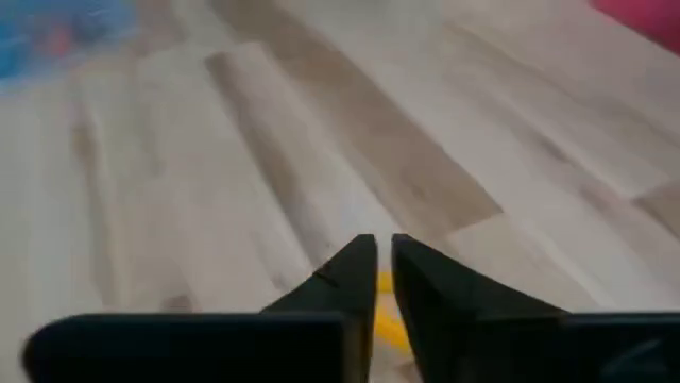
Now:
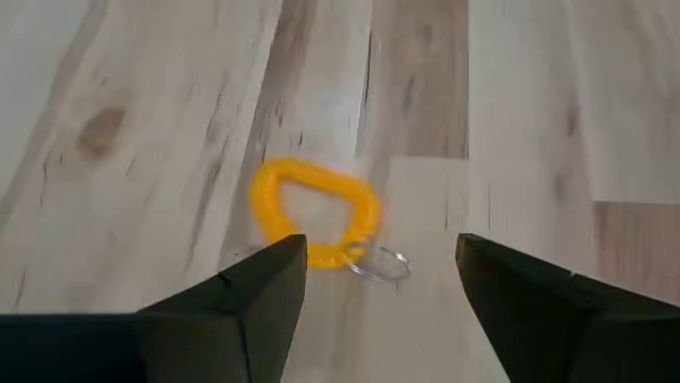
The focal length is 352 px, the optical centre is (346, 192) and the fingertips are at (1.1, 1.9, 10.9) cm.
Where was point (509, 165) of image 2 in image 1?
[539, 200]
